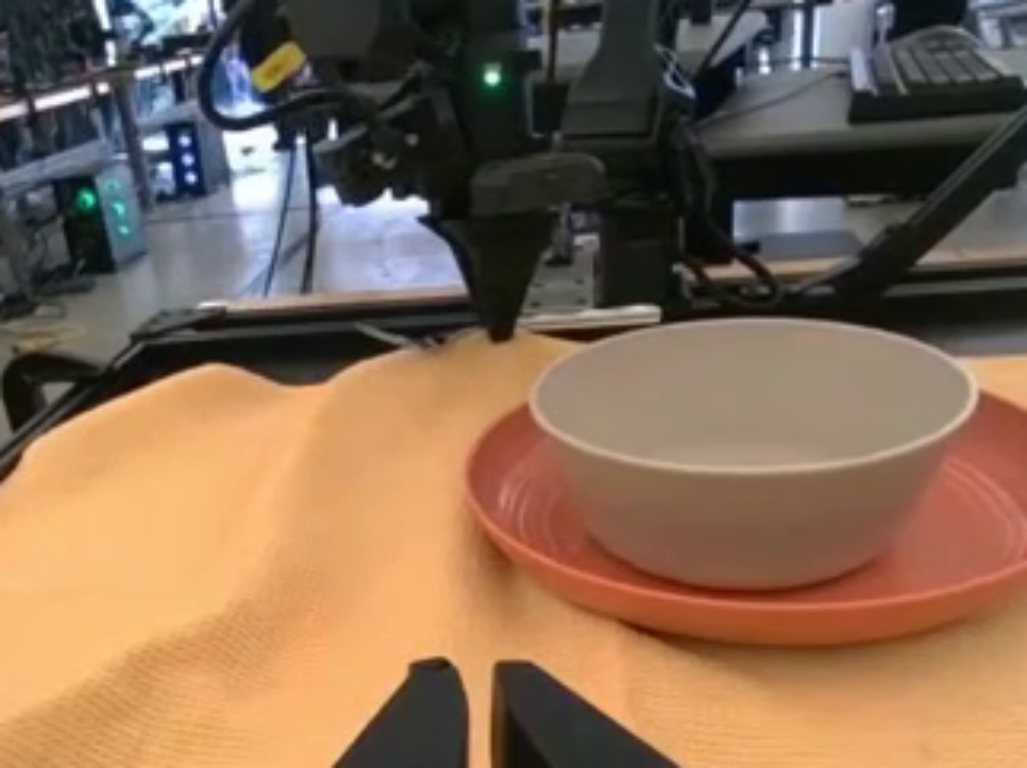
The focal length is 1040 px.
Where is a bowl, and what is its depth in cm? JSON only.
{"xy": [751, 431], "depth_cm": 49.1}
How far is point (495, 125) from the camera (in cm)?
52.5
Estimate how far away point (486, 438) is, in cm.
49.3
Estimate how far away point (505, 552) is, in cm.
44.9
